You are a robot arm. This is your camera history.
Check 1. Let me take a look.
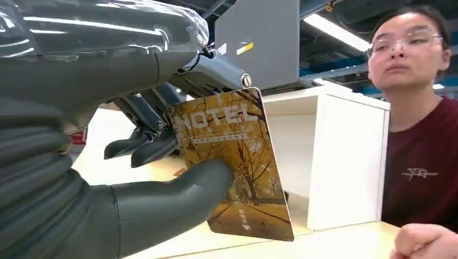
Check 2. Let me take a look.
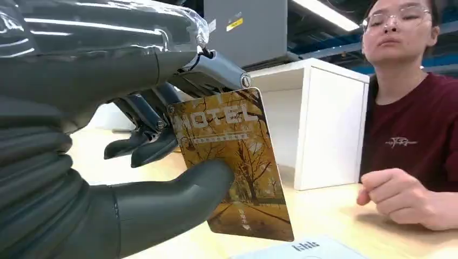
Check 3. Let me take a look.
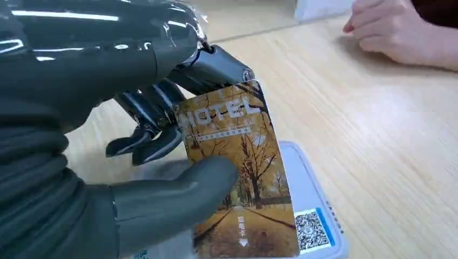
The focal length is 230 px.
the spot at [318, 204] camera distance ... 14.5 cm
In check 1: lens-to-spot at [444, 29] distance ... 45.3 cm
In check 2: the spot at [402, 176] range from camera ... 26.5 cm
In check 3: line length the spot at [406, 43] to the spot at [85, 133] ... 29.6 cm
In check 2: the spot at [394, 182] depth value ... 26.6 cm
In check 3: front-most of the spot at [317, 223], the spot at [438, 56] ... The spot at [317, 223]
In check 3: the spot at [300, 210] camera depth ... 14.2 cm
